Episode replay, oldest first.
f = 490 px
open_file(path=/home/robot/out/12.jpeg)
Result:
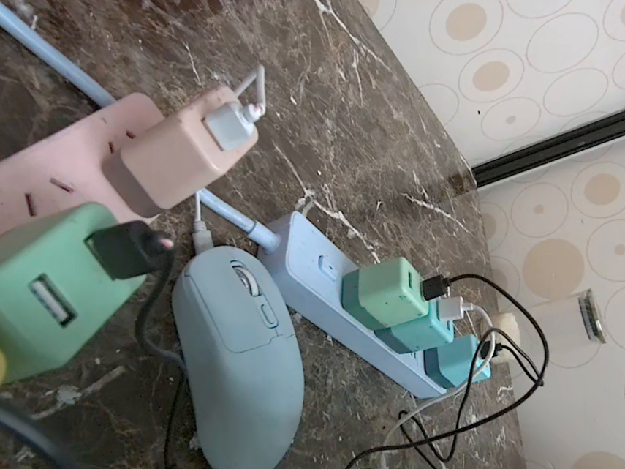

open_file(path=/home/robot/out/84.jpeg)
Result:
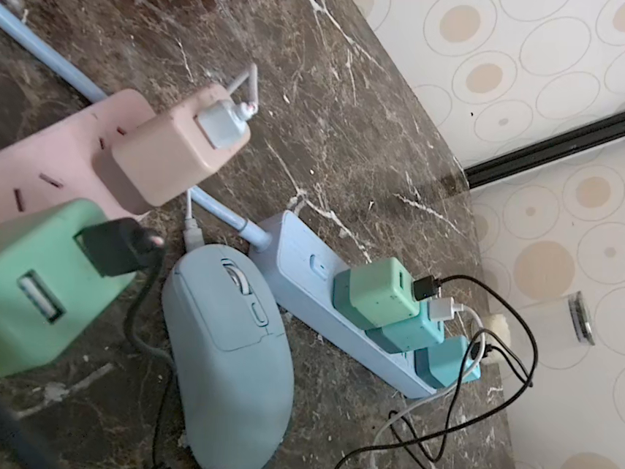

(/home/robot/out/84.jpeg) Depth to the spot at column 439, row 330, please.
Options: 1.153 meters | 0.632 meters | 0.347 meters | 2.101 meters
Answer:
0.347 meters
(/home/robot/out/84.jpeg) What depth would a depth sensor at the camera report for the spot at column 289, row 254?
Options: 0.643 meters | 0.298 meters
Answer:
0.298 meters
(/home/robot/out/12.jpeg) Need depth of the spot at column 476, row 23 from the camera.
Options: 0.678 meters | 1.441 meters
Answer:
0.678 meters
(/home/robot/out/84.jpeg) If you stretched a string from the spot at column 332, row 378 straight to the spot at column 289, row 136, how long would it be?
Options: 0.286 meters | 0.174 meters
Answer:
0.174 meters
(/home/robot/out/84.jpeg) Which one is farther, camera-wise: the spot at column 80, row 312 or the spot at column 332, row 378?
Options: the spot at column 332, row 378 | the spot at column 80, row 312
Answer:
the spot at column 332, row 378
